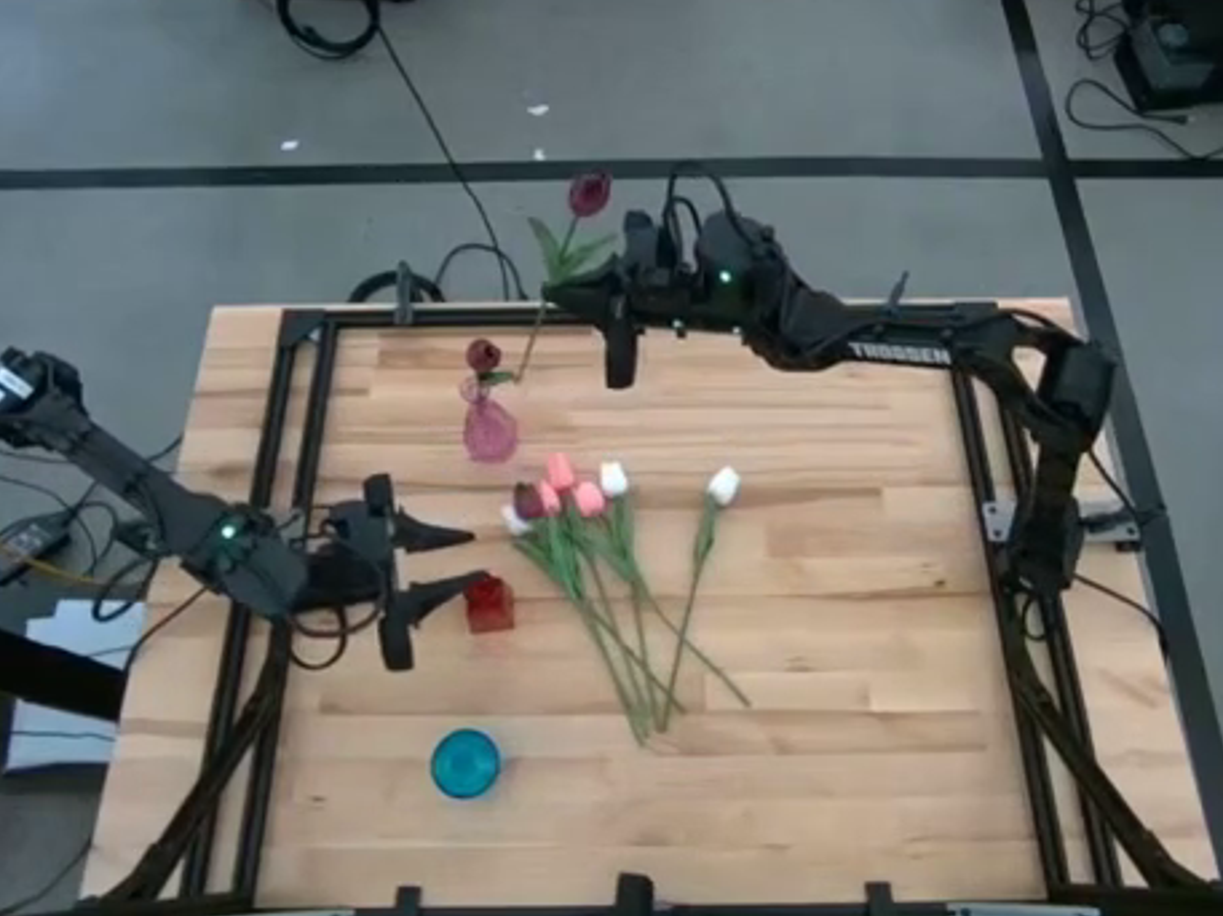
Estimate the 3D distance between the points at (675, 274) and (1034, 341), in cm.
32.6
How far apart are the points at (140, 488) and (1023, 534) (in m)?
0.872
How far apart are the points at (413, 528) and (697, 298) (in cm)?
35.2
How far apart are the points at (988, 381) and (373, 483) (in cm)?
57.3
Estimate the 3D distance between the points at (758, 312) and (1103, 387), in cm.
29.7
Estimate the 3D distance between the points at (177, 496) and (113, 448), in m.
0.070
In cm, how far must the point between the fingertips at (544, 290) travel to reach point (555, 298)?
1.6
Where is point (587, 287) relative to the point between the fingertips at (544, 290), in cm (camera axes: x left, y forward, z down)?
-4.3, -0.2, -0.2
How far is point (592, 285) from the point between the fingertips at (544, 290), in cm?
4.9
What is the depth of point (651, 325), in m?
0.837
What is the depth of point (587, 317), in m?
0.851
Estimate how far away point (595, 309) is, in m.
0.844
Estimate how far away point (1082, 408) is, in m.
0.697
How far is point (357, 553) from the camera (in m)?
0.737
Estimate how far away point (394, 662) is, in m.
0.769
